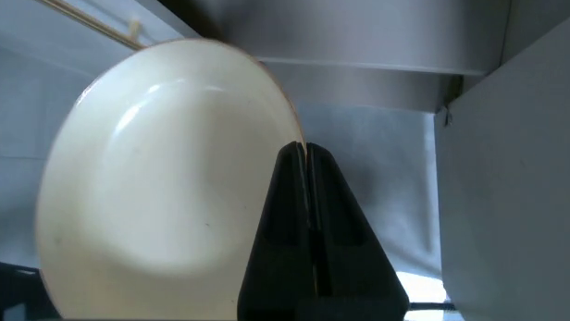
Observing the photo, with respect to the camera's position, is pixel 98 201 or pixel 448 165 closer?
pixel 98 201

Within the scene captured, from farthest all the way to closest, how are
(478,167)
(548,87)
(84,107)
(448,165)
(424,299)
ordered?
(424,299), (448,165), (478,167), (548,87), (84,107)

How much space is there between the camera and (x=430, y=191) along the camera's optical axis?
2.597 ft

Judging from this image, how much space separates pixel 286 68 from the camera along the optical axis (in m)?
0.748

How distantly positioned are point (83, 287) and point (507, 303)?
391mm

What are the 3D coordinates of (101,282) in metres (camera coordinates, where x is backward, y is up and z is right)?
(-0.162, -0.066, -0.099)

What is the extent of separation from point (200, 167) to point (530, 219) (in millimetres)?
288

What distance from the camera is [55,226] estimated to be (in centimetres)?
16.3

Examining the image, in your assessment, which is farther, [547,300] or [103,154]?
[547,300]

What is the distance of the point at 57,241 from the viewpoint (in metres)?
0.161

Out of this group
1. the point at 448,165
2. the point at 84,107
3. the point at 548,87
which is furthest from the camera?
the point at 448,165

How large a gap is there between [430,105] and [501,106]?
0.366m

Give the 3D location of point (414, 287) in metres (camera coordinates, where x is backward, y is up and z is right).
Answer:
(-0.794, -0.334, 0.339)

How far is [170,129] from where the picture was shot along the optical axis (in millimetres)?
184

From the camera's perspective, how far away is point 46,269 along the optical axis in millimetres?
154

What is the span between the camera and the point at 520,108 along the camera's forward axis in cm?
28.0

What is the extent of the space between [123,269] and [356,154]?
29.06 inches

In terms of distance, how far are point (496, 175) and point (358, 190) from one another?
0.510m

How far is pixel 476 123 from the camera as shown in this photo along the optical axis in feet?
1.274

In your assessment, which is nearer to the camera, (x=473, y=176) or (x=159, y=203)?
(x=159, y=203)

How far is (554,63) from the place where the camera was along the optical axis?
0.755ft

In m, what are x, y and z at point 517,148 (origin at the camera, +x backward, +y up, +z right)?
(-0.286, 0.011, 0.220)

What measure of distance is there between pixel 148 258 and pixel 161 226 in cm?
1.9
